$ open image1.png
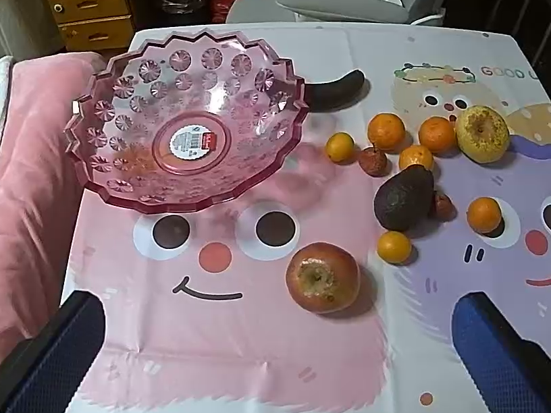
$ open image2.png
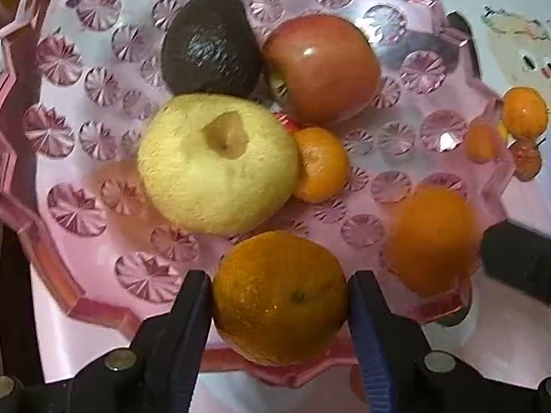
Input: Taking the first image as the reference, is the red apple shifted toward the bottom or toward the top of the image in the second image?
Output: Toward the top
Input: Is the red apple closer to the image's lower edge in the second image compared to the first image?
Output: No
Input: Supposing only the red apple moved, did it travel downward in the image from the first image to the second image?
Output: No
